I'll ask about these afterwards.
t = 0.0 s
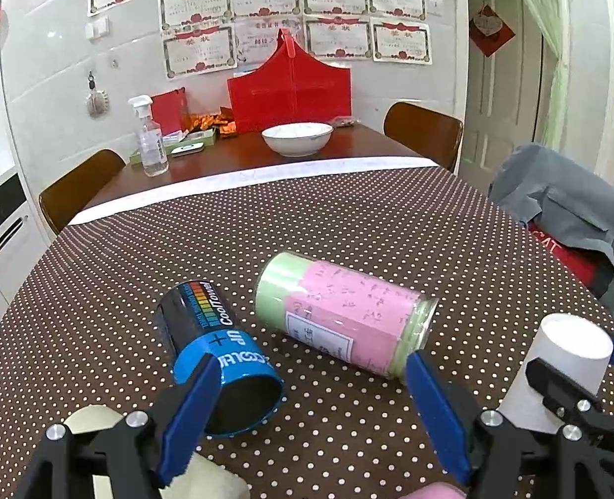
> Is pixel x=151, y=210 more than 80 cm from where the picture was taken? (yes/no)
no
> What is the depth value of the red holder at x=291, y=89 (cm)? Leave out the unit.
93.5
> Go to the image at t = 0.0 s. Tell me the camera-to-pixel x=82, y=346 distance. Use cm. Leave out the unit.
25.6
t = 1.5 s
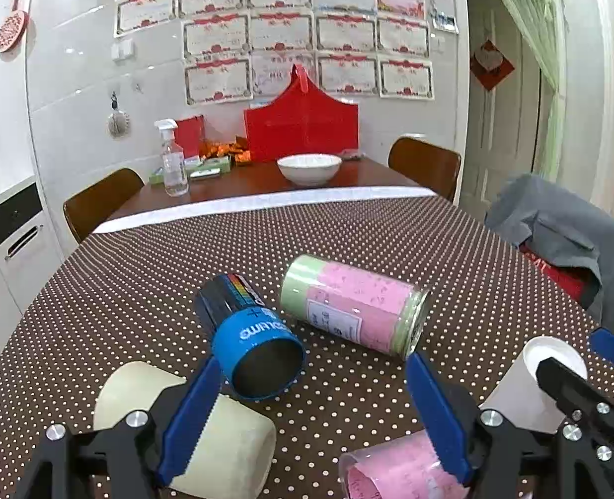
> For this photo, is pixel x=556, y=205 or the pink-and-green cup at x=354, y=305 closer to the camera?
pink-and-green cup at x=354, y=305
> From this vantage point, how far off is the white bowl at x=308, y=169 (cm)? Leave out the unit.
74.1
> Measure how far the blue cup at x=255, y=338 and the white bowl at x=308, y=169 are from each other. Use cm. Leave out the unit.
59.1
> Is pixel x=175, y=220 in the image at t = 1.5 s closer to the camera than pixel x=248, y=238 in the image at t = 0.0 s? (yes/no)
no
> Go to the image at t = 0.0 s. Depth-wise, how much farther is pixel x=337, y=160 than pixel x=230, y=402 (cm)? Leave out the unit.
46.6
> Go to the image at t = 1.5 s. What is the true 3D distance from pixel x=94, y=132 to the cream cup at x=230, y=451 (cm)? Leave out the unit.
146.1
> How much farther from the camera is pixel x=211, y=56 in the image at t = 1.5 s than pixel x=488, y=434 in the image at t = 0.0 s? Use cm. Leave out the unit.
98.2
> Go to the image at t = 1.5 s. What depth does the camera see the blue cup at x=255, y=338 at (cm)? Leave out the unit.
21.2
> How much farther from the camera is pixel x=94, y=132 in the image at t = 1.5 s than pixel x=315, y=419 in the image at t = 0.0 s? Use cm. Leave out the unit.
86.9
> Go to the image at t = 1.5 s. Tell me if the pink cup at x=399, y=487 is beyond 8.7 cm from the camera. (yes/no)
yes
